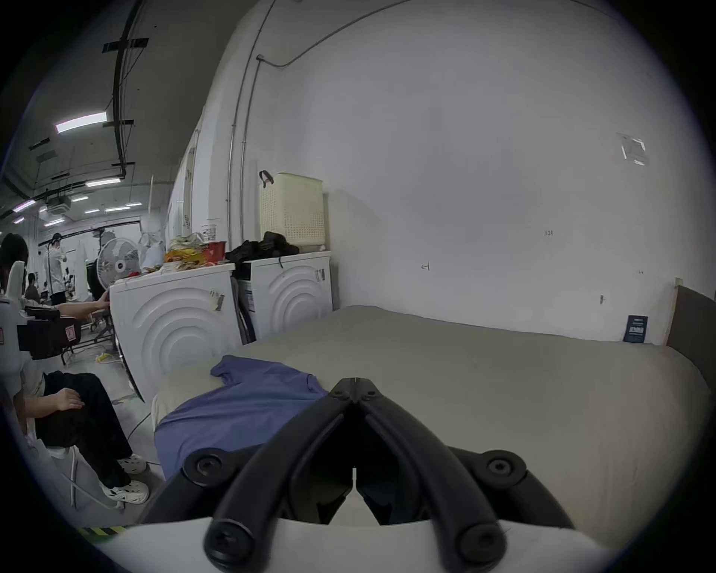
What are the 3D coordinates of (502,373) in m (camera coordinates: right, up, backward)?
(0.440, -0.264, -0.516)

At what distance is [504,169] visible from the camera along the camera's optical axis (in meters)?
0.754

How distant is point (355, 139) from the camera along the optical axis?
1216 millimetres

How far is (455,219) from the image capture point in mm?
963

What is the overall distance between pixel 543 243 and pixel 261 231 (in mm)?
1552

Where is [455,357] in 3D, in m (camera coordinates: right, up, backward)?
(0.337, -0.241, -0.656)

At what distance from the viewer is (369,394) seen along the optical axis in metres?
0.090

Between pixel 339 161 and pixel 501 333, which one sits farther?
pixel 339 161

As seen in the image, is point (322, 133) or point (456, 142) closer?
point (456, 142)

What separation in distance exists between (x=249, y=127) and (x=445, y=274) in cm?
213.4

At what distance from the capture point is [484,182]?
83.0 cm

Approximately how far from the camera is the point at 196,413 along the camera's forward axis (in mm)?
369

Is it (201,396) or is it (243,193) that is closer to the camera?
(201,396)

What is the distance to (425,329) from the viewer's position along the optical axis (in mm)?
925

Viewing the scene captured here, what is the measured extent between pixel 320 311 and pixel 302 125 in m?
1.630

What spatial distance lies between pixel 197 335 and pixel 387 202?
46.86 inches

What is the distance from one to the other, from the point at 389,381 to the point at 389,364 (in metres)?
0.092

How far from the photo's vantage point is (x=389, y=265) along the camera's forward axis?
124.4 centimetres

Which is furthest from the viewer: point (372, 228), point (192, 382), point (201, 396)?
point (372, 228)

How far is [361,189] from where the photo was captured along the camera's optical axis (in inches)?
49.85

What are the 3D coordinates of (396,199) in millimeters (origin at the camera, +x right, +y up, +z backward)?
(218, 503, -1137)

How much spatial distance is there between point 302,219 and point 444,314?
0.995 m

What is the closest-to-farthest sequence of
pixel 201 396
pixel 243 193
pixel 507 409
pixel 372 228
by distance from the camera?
pixel 507 409
pixel 201 396
pixel 372 228
pixel 243 193
